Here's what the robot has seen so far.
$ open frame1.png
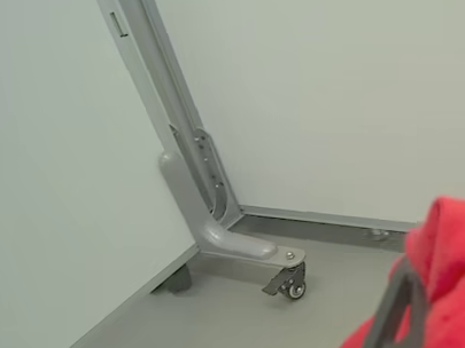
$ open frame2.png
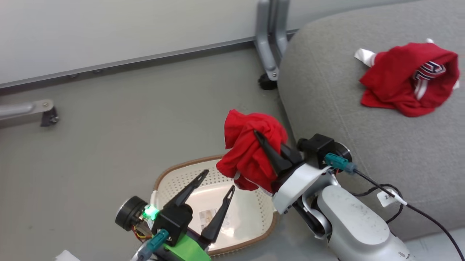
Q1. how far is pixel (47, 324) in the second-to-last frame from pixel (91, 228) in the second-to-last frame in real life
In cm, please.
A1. 14.3 cm

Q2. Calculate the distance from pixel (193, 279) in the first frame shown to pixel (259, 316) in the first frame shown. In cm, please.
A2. 20.6 cm

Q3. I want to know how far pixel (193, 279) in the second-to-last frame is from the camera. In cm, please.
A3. 111.2 cm

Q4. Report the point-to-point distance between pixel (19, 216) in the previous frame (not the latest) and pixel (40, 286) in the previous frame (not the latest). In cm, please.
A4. 10.0 cm

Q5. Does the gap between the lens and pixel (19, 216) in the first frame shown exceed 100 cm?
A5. no

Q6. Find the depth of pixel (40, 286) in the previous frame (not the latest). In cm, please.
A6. 85.8 cm

